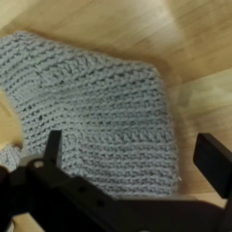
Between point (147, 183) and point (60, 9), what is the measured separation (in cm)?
15.6

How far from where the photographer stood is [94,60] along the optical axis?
0.582 feet

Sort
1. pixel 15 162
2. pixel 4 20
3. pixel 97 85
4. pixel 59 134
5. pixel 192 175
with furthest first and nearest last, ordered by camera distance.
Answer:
pixel 15 162
pixel 192 175
pixel 4 20
pixel 97 85
pixel 59 134

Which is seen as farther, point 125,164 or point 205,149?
point 125,164

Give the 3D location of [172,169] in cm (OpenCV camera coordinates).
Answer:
(4.3, 4.1, 19.5)

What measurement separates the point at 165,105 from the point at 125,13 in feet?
0.24

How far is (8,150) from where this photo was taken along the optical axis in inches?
10.78

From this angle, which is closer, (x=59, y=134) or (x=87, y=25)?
(x=59, y=134)

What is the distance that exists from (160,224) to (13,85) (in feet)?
0.59

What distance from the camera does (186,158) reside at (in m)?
0.23

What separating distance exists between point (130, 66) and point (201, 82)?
5.9 cm

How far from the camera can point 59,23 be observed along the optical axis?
19.8cm

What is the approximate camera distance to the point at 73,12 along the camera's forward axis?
19.0 cm

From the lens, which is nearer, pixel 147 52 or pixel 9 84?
pixel 147 52

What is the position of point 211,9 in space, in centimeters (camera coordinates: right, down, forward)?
(6.2, -7.0, 17.0)

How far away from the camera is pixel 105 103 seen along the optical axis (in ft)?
0.63

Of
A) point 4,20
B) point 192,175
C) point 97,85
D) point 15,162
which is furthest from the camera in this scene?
point 15,162

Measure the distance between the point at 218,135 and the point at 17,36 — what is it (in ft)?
0.61

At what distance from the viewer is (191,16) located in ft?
0.57

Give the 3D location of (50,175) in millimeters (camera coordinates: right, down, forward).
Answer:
(-28, 26, 102)

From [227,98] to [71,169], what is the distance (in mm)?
140

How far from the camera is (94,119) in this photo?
20.1cm

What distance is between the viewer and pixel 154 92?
177 mm
